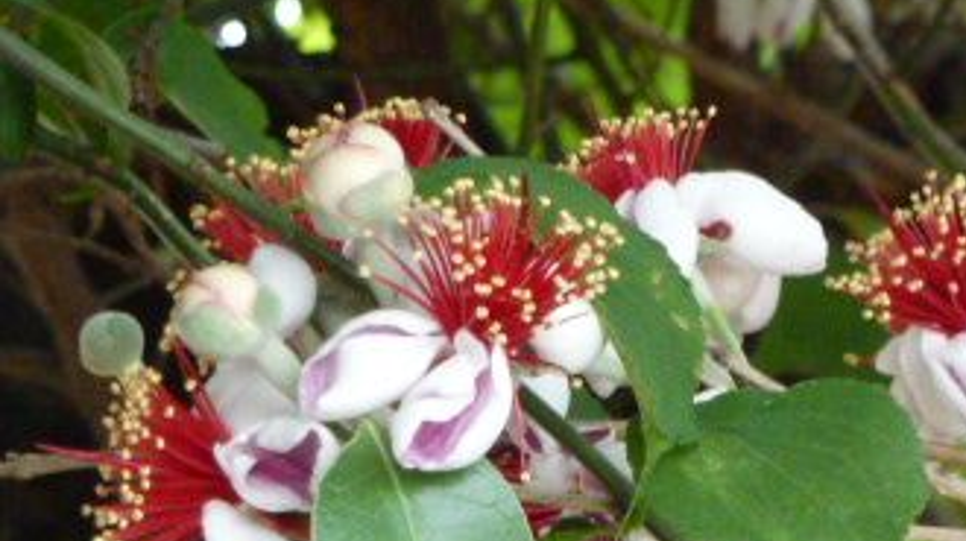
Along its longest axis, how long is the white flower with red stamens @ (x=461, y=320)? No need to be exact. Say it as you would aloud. Five centimetres
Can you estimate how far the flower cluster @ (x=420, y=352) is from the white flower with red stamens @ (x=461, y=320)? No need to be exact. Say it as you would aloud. Two centimetres
